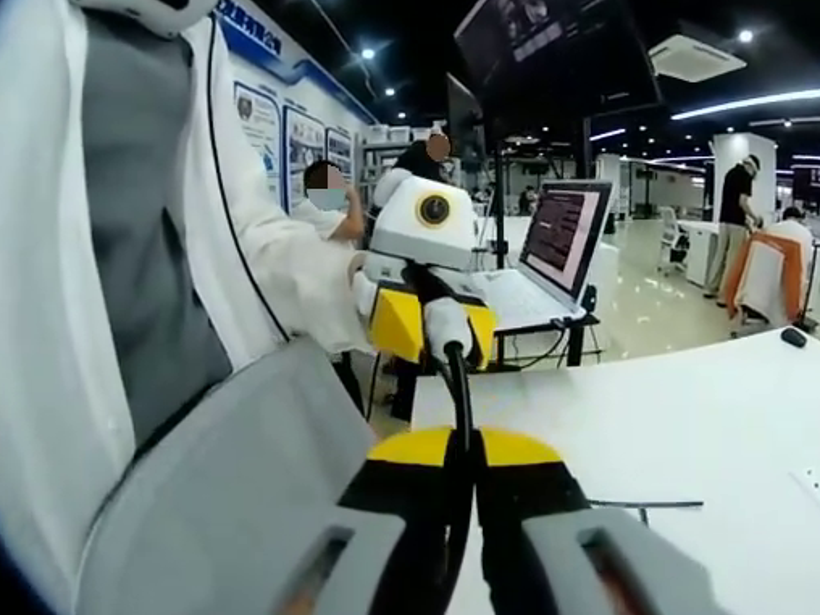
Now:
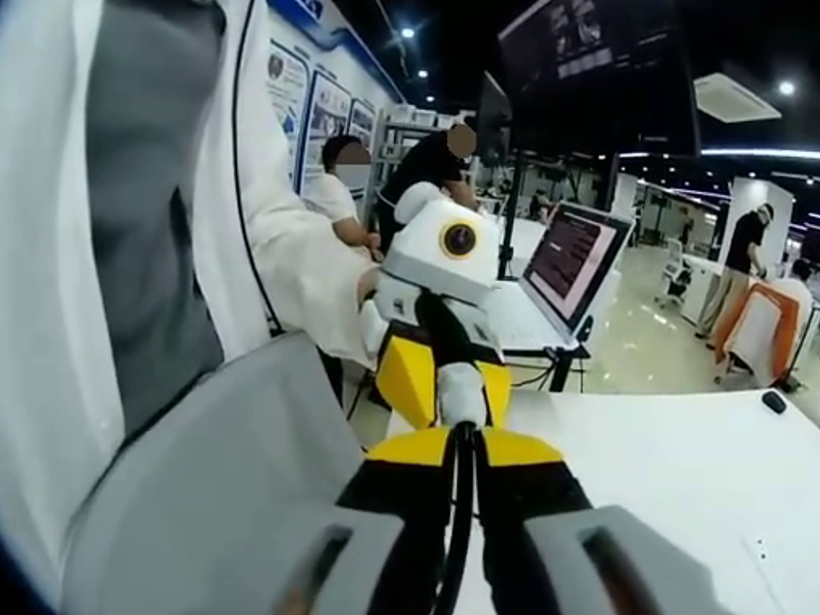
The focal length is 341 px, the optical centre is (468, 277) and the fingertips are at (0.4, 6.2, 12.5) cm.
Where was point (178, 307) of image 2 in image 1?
[178, 312]
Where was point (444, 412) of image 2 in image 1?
[430, 337]
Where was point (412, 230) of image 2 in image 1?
[390, 208]
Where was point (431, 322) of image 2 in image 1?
[417, 280]
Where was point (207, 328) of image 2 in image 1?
[210, 336]
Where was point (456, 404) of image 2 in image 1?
[440, 325]
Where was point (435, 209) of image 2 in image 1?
[408, 186]
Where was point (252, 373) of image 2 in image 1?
[260, 380]
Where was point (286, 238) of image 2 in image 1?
[276, 245]
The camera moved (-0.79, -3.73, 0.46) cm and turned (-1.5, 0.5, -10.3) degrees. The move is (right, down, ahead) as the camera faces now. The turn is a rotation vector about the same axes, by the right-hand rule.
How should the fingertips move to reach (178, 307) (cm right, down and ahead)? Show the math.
Match in image 1: (178, 312)
Lens distortion: too large to triangulate
Estimated depth ≈ 19.4 cm
Right of the camera ≈ -22.8 cm
Down from the camera ≈ 2.4 cm
From the fingertips = (right, down, depth) - fingertips = (-22.8, 2.4, 19.4) - (0.4, 6.2, 12.5) = (-23.2, -3.8, 6.9) cm
Is that point where the fingertips would close? no
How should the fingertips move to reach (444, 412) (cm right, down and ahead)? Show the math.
Match in image 1: (430, 337)
Lens distortion: small
With the camera's turn undone = (430, 337) rotated by (1.5, -0.5, 10.3) degrees = (418, 320)
Shift in y = 320 - 412 = -92 px
Pixels from centre = 320 - 277 = 43 px
Depth = (focal length · move down - pixels from centre · move ahead) / shift = (341 · (-3.73) - 43 · 0.46) / (-92) = (-1271.93 - 19.78) / (-92) = -1291.71 / (-92) = 14.0 cm
Right of the camera ≈ -1.1 cm
Down from the camera ≈ 5.9 cm
From the fingertips = (right, down, depth) - fingertips = (-1.1, 5.9, 14.0) - (0.4, 6.2, 12.5) = (-1.5, -0.3, 1.5) cm
Is that point where the fingertips would close? maybe
